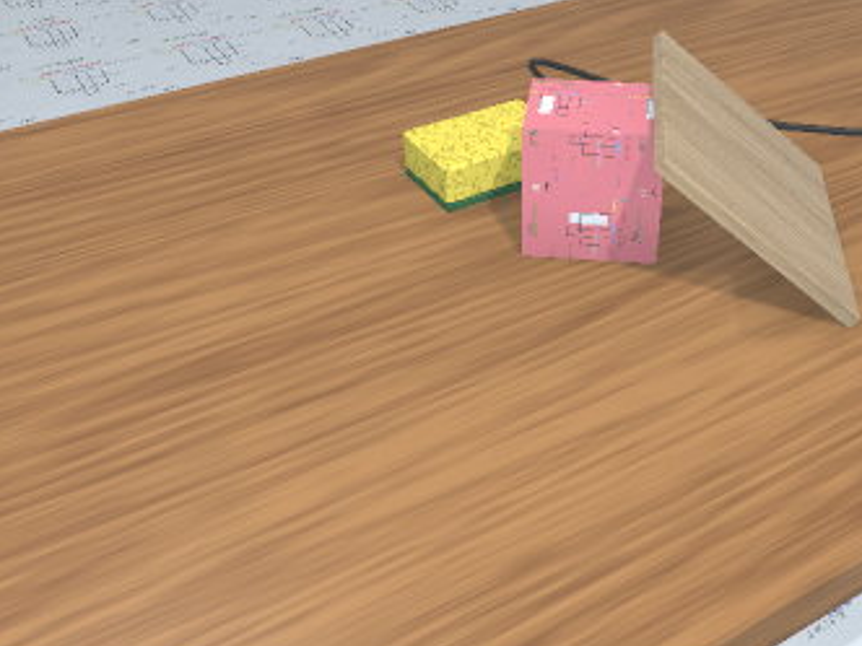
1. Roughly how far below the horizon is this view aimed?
approx. 38 degrees
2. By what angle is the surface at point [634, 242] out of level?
approx. 90 degrees
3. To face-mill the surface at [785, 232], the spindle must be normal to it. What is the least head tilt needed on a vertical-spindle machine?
approx. 40 degrees
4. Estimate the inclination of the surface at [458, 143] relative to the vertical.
approx. 90 degrees
